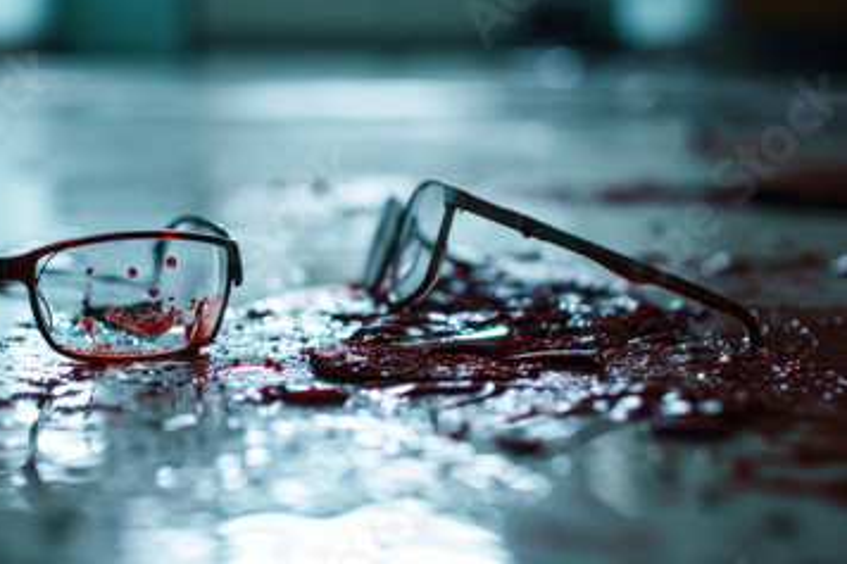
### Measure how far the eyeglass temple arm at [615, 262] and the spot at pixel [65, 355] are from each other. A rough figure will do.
16 cm

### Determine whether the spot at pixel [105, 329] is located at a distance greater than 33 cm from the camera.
yes

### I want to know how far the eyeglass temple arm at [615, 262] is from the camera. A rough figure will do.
56 cm

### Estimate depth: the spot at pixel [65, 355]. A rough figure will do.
57 cm

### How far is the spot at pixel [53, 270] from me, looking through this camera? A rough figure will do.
58 cm

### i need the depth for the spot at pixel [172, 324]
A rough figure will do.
59 cm

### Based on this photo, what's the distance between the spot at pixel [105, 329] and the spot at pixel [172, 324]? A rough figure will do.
2 cm

